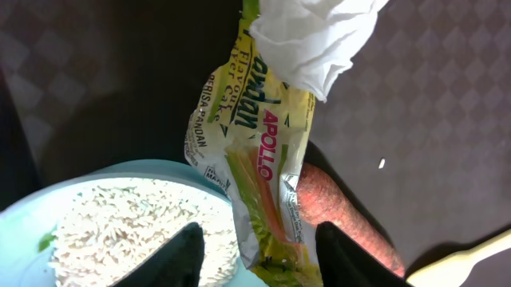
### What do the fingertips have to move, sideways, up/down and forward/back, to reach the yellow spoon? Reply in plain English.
14.1 centimeters to the right, 9.8 centimeters down and 5.8 centimeters forward, relative to the hand.

